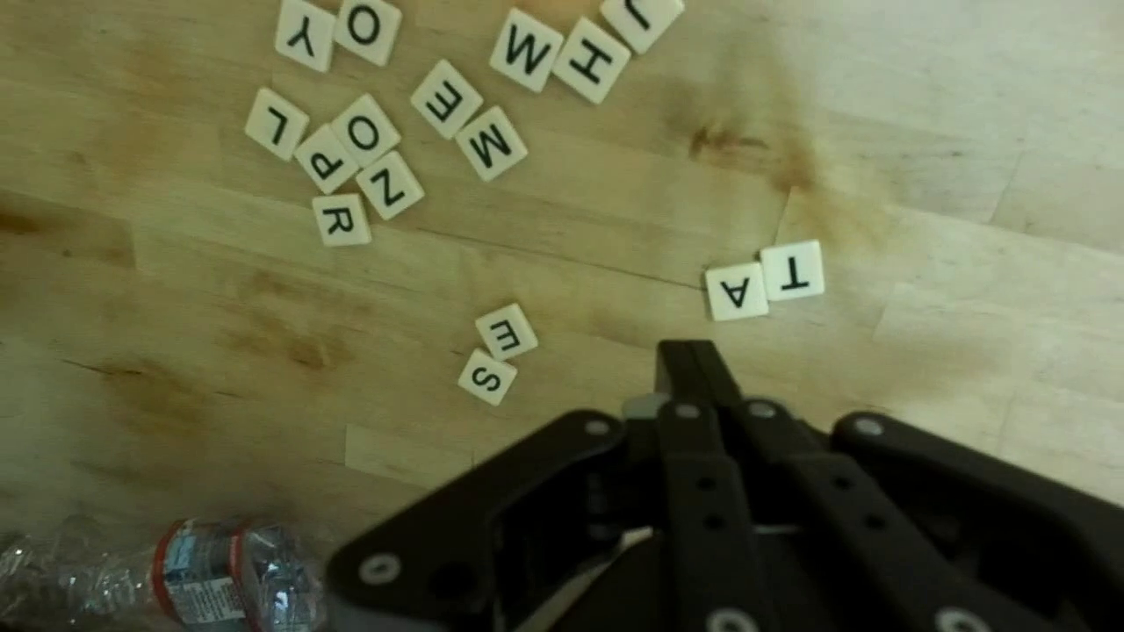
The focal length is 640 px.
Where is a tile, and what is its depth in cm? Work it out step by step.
Location: (738, 291)
Endpoints: (707, 296), (764, 287)
Apparent size = √((764 - 707)² + (296 - 287)²) = 58 px
True size ≈ 1.9 cm
Distance from the camera = focal length × true size / apparent size = 640 × 1.9 / 58 = 21.0 cm
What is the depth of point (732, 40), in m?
0.194
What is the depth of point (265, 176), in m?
0.242
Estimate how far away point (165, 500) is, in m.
0.326
